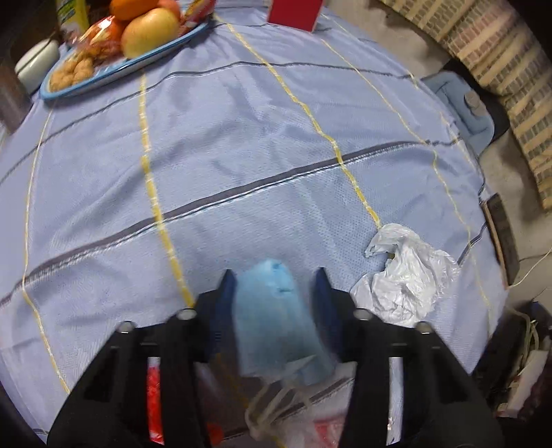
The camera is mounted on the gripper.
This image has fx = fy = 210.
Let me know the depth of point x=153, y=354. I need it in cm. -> 6.2 cm
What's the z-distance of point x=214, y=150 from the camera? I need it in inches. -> 6.2 in
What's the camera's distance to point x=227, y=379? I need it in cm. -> 10.8 cm
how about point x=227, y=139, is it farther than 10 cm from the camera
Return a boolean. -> true
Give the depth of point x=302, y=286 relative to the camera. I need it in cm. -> 14.0 cm
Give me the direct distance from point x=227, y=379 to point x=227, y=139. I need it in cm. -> 18.0 cm
